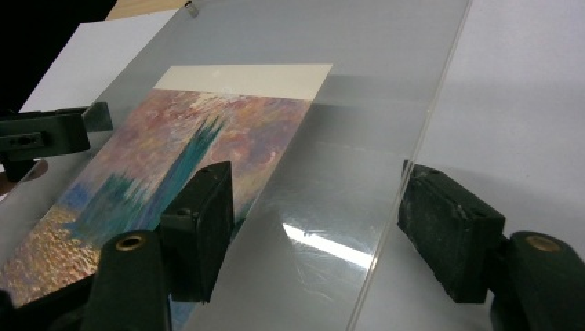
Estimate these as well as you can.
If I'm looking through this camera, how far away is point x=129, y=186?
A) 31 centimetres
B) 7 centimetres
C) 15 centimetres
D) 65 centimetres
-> C)
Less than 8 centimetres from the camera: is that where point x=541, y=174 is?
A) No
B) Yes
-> A)
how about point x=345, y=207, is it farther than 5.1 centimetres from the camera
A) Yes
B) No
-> A)
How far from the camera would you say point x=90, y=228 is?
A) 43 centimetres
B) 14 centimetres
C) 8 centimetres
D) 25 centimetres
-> B)
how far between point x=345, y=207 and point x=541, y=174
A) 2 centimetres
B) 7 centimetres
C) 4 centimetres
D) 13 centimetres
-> B)
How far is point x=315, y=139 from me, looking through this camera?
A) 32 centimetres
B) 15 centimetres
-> B)
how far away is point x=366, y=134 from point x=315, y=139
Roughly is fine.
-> 3 centimetres.
